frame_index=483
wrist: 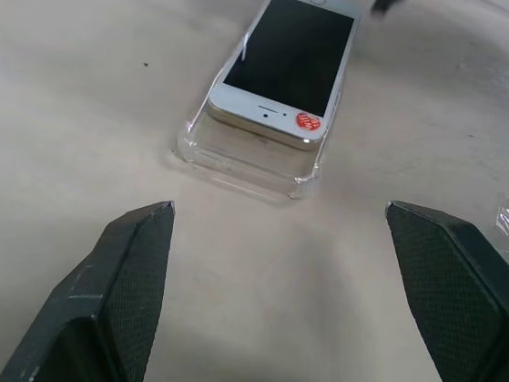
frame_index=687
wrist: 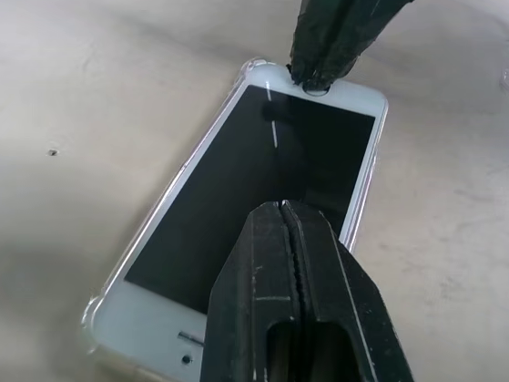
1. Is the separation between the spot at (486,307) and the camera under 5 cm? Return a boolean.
False
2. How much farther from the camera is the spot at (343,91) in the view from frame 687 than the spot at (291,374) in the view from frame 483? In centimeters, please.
3.9
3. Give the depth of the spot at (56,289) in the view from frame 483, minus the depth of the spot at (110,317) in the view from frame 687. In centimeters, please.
-3.0
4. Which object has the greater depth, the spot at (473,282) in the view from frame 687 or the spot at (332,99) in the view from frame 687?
spot at (332,99) in the view from frame 687
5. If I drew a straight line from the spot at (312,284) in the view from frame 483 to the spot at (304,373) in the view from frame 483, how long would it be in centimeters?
2.9
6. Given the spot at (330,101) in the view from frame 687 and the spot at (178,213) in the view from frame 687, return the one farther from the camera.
spot at (330,101) in the view from frame 687
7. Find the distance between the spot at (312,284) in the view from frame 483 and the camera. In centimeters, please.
12.1
